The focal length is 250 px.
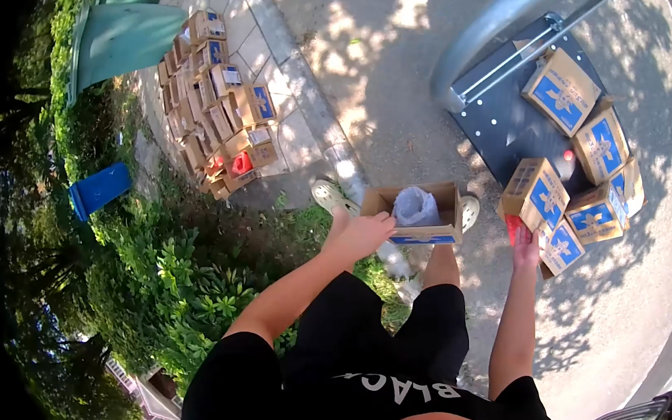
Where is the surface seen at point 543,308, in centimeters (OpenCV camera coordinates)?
(111.8, 57.8, 97.0)

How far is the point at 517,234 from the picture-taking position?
56.9 centimetres

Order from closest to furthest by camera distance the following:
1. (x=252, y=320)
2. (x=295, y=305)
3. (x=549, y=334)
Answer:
(x=252, y=320) < (x=295, y=305) < (x=549, y=334)

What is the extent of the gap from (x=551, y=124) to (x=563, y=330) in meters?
1.32

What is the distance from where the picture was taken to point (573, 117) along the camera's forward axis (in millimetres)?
444

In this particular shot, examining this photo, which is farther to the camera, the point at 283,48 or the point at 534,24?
the point at 283,48

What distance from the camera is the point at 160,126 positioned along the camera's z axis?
5.951 feet

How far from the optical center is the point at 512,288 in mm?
460

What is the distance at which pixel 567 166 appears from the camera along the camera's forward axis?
0.58 meters

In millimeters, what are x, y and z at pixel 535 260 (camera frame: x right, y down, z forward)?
(481, 134, 469)

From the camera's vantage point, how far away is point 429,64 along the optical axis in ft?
2.74

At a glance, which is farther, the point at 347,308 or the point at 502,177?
the point at 502,177

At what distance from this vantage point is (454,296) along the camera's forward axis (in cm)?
61.5

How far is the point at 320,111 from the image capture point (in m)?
1.10

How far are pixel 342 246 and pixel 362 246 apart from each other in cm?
3.9

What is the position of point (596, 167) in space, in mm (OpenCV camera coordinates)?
(793, -113, 453)

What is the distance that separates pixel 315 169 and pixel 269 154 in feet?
0.84

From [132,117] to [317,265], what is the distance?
2897 millimetres

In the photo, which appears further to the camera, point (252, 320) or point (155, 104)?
point (155, 104)

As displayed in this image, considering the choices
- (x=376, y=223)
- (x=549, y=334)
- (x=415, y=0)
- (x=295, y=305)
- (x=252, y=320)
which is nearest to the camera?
(x=252, y=320)

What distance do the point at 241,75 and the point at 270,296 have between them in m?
1.24

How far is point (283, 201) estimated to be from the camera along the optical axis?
4.606ft

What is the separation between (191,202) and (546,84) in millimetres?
2338
